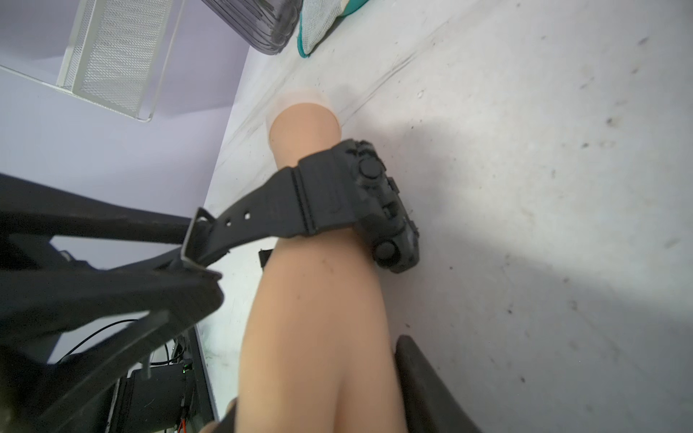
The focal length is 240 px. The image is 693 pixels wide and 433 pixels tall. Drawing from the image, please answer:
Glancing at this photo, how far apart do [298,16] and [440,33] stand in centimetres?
25.1

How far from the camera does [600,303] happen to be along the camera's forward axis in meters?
0.07

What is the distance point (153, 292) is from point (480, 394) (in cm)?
11.6

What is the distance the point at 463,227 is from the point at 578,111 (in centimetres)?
5.2

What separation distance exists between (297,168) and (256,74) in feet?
1.31

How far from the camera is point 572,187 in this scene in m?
0.08

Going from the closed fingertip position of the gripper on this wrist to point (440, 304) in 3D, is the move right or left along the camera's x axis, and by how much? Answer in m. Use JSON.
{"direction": "right", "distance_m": 0.042}

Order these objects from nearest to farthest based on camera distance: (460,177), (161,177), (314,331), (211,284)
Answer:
1. (314,331)
2. (211,284)
3. (460,177)
4. (161,177)

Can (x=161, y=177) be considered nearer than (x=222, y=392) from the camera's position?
No

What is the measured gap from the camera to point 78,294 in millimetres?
63

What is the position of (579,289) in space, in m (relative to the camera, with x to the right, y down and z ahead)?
(0.073, 0.023, 0.075)

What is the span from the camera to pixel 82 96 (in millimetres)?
303

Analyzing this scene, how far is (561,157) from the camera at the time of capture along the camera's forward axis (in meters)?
0.08

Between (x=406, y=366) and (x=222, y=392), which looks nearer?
(x=406, y=366)

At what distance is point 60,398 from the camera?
0.07 metres

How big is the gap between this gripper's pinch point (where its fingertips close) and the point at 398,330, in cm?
3.6

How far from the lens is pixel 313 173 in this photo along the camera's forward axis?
8.6 cm

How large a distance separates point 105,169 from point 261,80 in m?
0.34

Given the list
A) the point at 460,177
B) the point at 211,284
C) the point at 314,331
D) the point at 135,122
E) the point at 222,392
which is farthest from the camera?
the point at 135,122

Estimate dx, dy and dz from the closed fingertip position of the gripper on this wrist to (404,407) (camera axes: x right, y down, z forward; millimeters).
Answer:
(18, 5, -21)

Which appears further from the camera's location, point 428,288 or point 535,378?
point 428,288

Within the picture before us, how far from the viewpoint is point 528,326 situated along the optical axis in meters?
0.08

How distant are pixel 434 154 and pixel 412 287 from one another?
0.203ft

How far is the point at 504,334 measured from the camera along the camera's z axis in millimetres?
87

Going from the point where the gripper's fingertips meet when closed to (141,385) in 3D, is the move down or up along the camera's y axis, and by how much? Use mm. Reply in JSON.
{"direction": "down", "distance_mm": 129}

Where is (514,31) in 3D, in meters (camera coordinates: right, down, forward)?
(0.074, -0.072, 0.104)

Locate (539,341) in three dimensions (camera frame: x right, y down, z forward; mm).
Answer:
(65, 40, 80)
